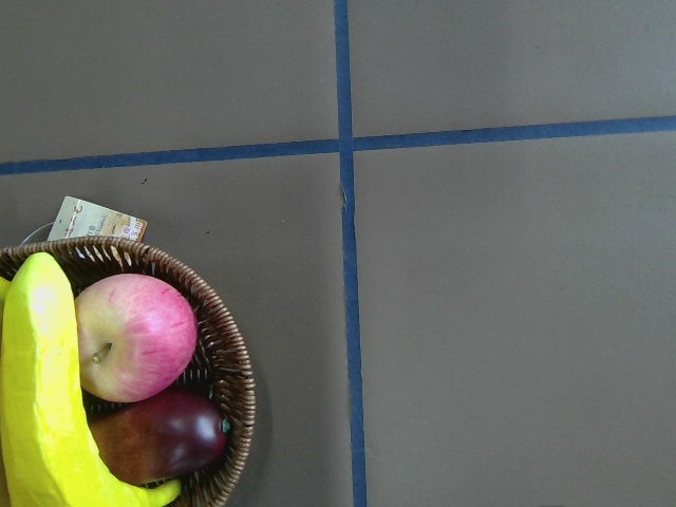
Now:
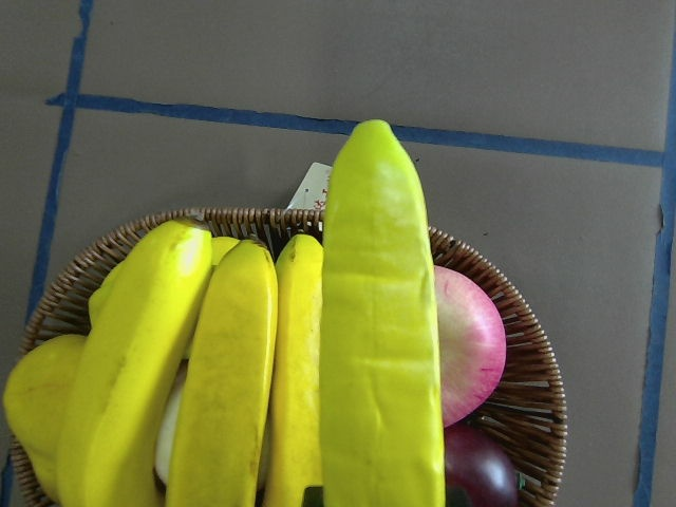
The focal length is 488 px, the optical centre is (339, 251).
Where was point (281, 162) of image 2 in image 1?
[41, 200]
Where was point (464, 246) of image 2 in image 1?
[155, 251]
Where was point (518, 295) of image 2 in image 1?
[203, 283]
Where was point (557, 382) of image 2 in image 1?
[240, 347]
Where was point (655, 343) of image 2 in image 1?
[351, 299]
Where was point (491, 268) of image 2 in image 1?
[179, 266]
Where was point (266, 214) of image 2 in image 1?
[5, 252]
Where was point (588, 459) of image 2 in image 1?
[312, 399]
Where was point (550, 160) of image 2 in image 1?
[249, 161]
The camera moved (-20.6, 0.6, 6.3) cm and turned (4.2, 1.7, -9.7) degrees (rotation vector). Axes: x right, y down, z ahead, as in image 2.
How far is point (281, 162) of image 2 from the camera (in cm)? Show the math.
Match in image 1: (41, 200)
Lens distortion: small
Corrected for the turn = (41, 200) rotated by (-4.2, -1.7, 9.7) degrees = (34, 184)
Parallax in x = 34 − 281 = -247 px
Pixels from centre = 34 − 339 = -305 px
Depth = (focal length × move right − pixels from centre × move ahead) ÷ parallax = (488 × (-20.6) − (-305) × 6.3) ÷ (-247) = (-10052.8 − (-1921.5)) ÷ (-247) = -8131.3 ÷ (-247) = 32.9 cm
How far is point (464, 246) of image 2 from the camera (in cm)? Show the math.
Match in image 1: (155, 251)
Lens distortion: small
Corrected for the turn = (155, 251) rotated by (-4.2, -1.7, 9.7) degrees = (138, 254)
Parallax in x = 138 − 464 = -326 px
Pixels from centre = 138 − 339 = -201 px
Depth = (focal length × move right − pixels from centre × move ahead) ÷ parallax = (488 × (-20.6) − (-201) × 6.3) ÷ (-326) = (-10052.8 − (-1266.3)) ÷ (-326) = -8786.5 ÷ (-326) = 27.0 cm
